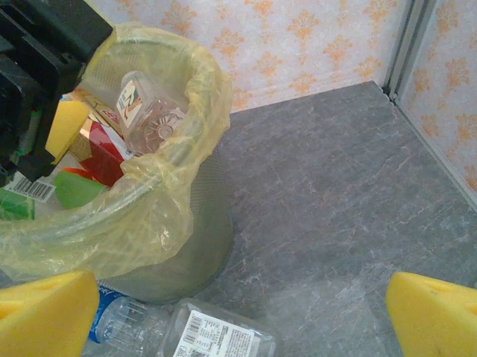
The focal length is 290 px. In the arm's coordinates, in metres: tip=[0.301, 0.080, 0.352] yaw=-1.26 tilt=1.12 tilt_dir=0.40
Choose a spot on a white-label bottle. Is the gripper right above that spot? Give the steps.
White-label bottle: at (223, 338)
Going straight down, the gripper lands: below the picture
Gap right in the picture ≈ -0.074 m
Gap up in the picture ≈ 0.027 m
Picture right, in the arm's axes = (cos(yaw), sin(yaw)) = (cos(-1.26), sin(-1.26)) = (0.306, -0.952)
Picture up, in the arm's axes = (-sin(yaw), cos(yaw)) = (0.952, 0.306)
Move = gap right × picture right + gap up × picture up = -0.074 × (0.306, -0.952) + 0.027 × (0.952, 0.306) = (0.003, 0.079) m
New position = tip + move = (0.301, 0.080) + (0.003, 0.079) = (0.304, 0.159) m
Length of the move = √(0.003² + 0.079²) = 0.079 m
Lined up (within 0.02 m)? 0.079 ≥ 0.02, so no
